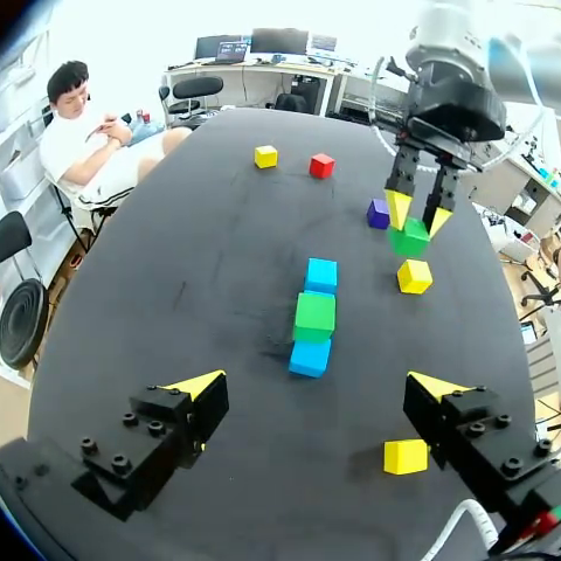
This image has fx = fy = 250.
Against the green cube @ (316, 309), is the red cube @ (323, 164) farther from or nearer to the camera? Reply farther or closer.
farther

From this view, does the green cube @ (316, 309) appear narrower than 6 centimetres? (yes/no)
yes

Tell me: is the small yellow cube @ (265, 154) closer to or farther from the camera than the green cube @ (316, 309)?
farther

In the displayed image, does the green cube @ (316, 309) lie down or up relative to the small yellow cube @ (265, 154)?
down

